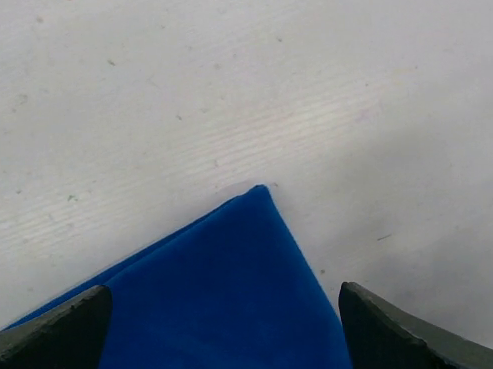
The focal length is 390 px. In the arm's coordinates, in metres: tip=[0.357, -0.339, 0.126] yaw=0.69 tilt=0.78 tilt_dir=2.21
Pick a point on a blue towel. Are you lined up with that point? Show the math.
Blue towel: at (224, 365)
Going straight down, the gripper lands at: (224, 251)
Gap right in the picture ≈ -0.001 m
Gap up in the picture ≈ -0.076 m
Picture right, in the arm's axes = (cos(yaw), sin(yaw)) = (cos(0.69), sin(0.69)) = (0.771, 0.637)
Picture up, in the arm's axes = (-sin(yaw), cos(yaw)) = (-0.637, 0.771)
Move = gap right × picture right + gap up × picture up = -0.001 × (0.771, 0.637) + (-0.076) × (-0.637, 0.771) = (0.048, -0.059) m
Goal = tip + move = (0.357, -0.339) + (0.048, -0.059) = (0.405, -0.398) m
Length of the move = √(0.048² + (-0.059)²) = 0.076 m
Lined up (within 0.02 m)? 0.076 ≥ 0.02, so no
